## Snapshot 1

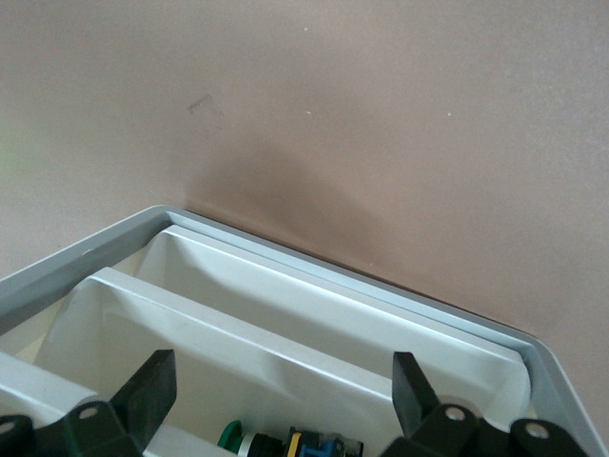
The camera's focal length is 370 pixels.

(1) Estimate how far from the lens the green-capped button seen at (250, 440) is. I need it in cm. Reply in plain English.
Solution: Its depth is about 20.0 cm.
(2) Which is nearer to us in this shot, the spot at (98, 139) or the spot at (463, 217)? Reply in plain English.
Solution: The spot at (463, 217), by the look of it.
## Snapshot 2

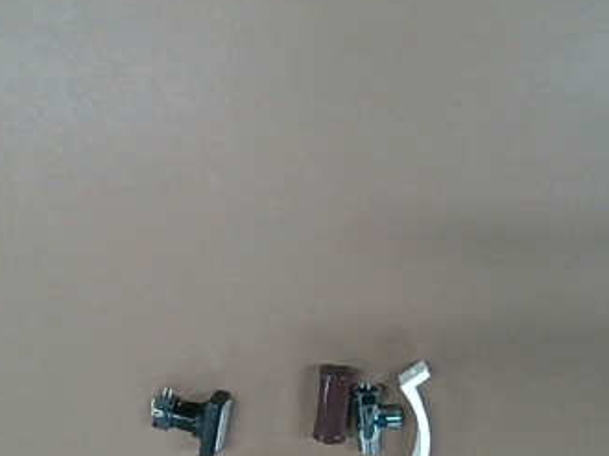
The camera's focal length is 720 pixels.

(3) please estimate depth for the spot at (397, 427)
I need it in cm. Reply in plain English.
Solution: Looks like 59.5 cm.
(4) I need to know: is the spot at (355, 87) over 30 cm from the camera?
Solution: yes
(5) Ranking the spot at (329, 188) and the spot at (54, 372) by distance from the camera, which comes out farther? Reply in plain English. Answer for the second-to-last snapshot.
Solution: The more distant is the spot at (329, 188).
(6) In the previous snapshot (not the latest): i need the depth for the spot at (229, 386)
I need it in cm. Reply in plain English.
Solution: 20.5 cm, roughly.
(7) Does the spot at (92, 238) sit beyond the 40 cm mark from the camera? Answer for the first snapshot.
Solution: no
